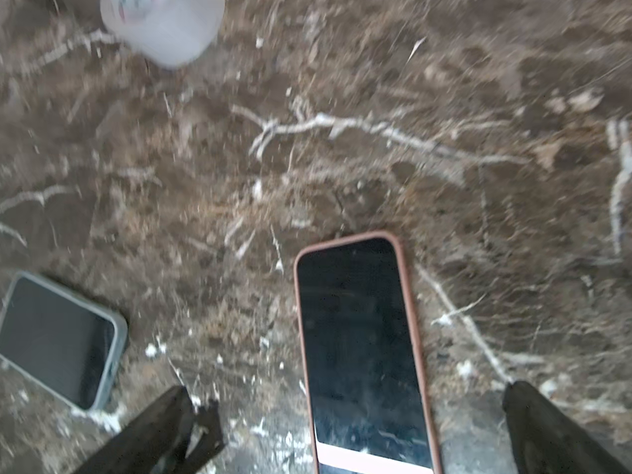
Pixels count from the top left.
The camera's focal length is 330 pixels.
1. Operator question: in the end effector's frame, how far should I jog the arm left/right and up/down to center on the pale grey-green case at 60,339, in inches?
It's 9.8 inches left and 5.4 inches down in the gripper's frame.
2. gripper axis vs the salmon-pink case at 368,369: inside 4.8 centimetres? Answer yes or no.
No.
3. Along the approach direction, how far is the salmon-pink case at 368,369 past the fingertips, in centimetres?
7.7 centimetres in the pointing direction.
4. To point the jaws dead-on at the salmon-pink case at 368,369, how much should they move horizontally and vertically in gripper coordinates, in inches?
The alignment correction needed for the salmon-pink case at 368,369 in gripper coordinates is 0.5 inches right and 3.2 inches down.
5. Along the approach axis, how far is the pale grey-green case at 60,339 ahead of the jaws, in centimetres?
15.3 centimetres along the approach axis.
